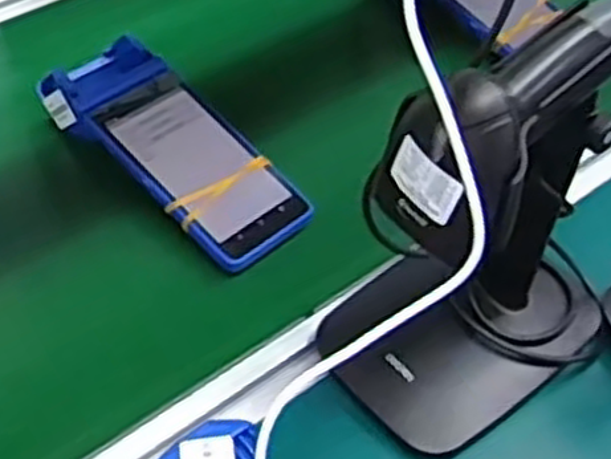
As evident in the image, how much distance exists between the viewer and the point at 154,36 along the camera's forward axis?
1084 millimetres

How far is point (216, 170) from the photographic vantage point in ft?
2.18

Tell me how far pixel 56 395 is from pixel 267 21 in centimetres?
49.4

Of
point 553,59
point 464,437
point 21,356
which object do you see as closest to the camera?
point 553,59

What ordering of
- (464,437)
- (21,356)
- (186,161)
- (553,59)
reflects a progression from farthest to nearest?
(21,356) → (186,161) → (464,437) → (553,59)

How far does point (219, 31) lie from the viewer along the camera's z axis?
108.5cm

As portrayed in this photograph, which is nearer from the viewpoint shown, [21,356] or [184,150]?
[184,150]

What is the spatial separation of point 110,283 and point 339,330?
494 millimetres

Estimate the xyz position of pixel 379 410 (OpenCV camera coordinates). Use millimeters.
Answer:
(45, 108, 548)

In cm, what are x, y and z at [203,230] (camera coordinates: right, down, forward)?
(-6.9, 0.1, 62.6)

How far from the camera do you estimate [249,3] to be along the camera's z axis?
107.0 cm

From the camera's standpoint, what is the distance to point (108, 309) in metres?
1.04

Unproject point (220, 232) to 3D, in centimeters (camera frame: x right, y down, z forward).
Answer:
(-5.7, 0.2, 62.4)

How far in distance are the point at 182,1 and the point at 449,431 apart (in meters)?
0.70

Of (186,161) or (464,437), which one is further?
(186,161)

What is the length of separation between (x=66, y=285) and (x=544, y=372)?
2.037ft

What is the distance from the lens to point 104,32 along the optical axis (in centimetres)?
106.7

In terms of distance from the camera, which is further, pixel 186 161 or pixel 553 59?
pixel 186 161

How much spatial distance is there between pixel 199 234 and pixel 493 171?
0.880ft

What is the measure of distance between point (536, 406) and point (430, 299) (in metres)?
0.26

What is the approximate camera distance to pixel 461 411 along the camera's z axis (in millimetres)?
543

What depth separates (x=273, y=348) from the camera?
621 millimetres

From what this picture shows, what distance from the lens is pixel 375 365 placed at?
56.3 cm
